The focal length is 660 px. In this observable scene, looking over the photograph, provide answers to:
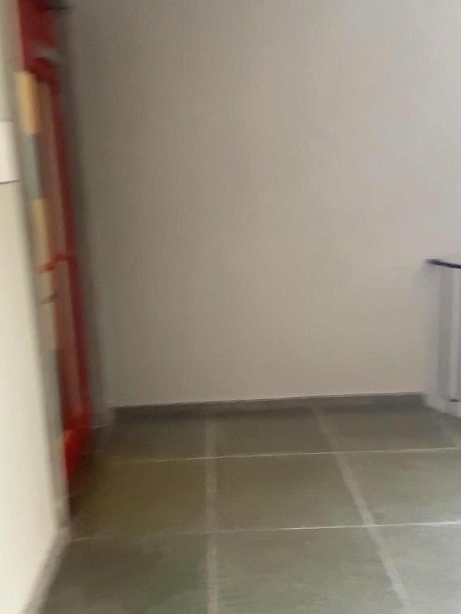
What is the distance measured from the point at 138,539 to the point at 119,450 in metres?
0.96

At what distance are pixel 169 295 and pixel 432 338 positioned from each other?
66.0 inches

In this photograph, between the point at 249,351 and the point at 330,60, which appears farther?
the point at 249,351

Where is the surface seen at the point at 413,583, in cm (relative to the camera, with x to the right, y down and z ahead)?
(67, 102, 242)

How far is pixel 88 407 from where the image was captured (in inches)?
152

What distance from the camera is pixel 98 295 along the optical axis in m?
4.01

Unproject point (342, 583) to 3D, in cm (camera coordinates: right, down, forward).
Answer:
(42, 102, 243)

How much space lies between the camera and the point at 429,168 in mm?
3943

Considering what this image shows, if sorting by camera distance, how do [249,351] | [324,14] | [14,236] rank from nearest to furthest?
[14,236] → [324,14] → [249,351]

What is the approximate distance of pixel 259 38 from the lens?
3.75 m

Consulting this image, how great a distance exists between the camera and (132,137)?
12.6ft

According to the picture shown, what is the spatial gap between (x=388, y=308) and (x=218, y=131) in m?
1.50

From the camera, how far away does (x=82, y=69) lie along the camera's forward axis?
3.72 m

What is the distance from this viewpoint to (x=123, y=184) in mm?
3889

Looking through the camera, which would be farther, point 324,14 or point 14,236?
point 324,14

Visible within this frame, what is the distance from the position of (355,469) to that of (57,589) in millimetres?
1584

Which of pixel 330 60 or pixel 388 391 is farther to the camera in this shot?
pixel 388 391

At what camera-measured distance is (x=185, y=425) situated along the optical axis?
13.2 ft

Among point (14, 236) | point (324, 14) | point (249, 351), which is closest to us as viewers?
point (14, 236)

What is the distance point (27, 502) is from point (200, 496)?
95 centimetres

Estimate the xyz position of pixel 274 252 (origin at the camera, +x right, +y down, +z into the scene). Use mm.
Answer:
(268, -332, 4013)

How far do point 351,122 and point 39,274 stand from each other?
6.80ft

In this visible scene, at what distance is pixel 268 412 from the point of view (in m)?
4.15
